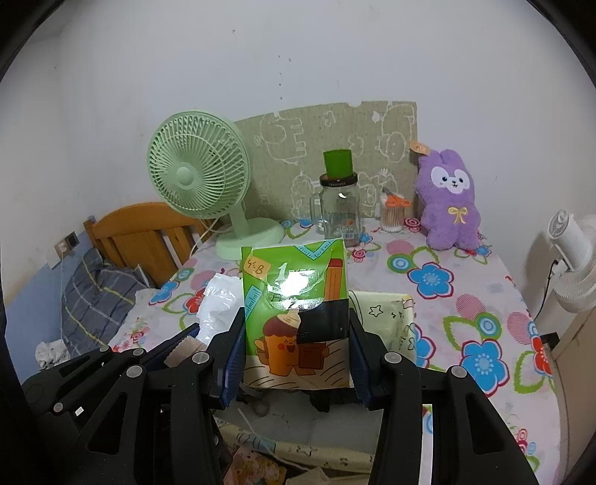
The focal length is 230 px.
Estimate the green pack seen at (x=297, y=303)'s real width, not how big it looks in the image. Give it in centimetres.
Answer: 4.6 cm.
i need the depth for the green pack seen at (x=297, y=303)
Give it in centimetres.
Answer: 9.9 cm.
